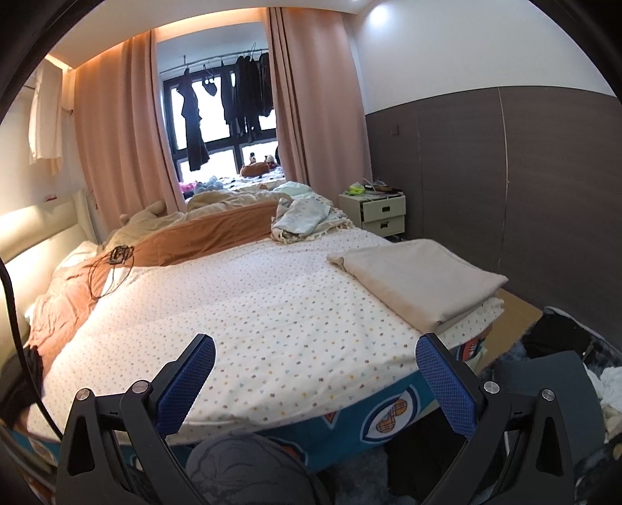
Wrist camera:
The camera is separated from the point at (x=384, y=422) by 43.4 cm.
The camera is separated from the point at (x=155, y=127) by 127.5 cm.
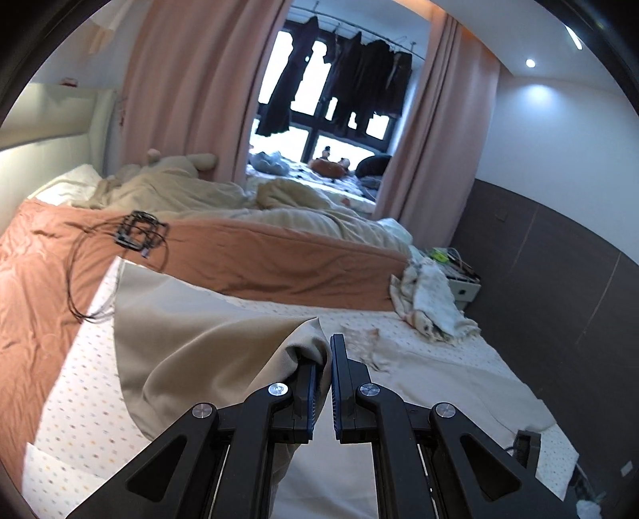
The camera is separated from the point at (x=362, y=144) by 214.1 cm.
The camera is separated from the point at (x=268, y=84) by 140.5 cm.
